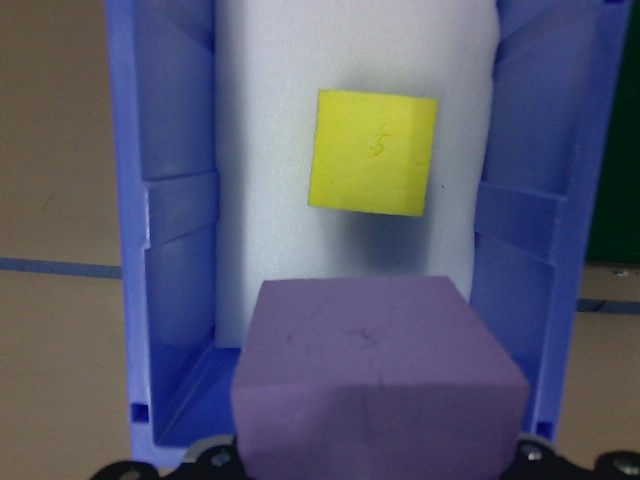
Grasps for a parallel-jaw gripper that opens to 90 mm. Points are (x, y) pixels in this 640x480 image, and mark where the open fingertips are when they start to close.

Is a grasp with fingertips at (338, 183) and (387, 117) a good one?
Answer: No

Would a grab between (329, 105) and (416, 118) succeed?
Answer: No

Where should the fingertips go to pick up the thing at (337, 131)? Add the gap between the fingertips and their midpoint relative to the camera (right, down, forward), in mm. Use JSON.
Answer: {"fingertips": [[296, 147], [439, 159]], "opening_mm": 81, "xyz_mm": [25, -49, 262]}

